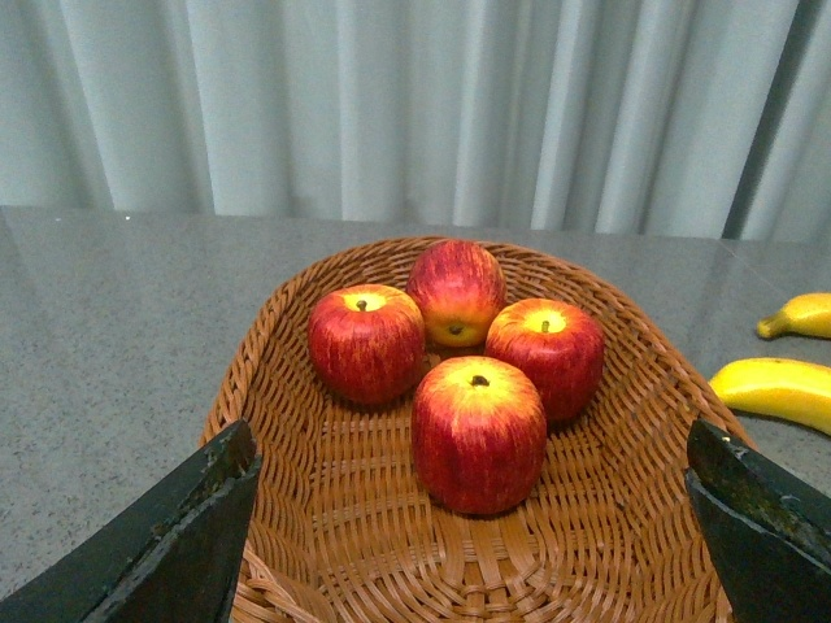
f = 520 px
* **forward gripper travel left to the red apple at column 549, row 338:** 0.161 meters
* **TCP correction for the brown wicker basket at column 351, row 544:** left 0.038 meters, down 0.140 meters
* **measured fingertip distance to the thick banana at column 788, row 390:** 0.323 meters
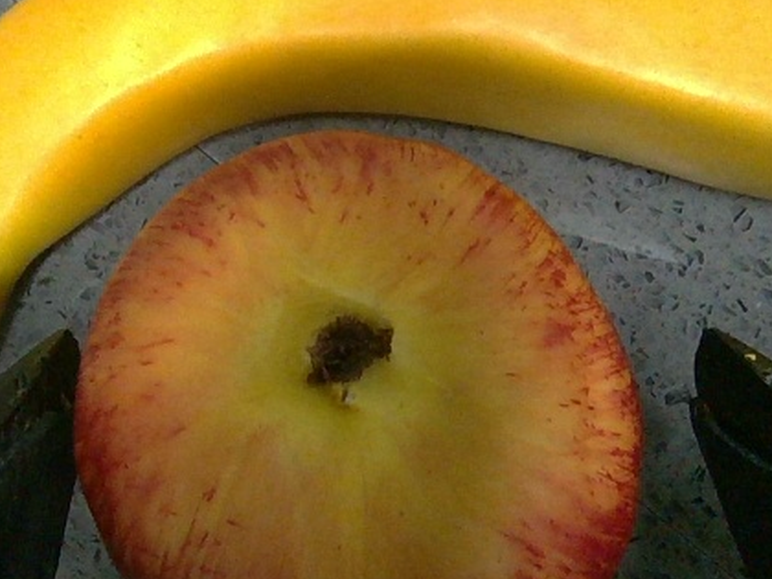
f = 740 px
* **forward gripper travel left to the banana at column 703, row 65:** 0.033 meters
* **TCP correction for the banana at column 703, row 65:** right 0.054 meters, up 0.028 meters
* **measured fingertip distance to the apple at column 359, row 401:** 0.028 meters
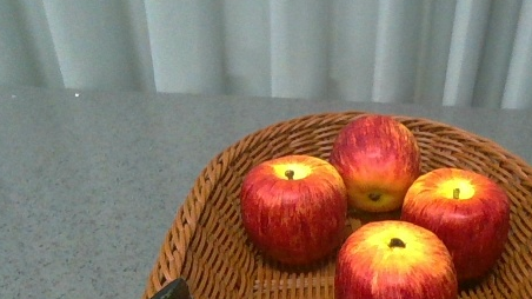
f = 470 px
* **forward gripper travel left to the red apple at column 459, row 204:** 0.162 meters
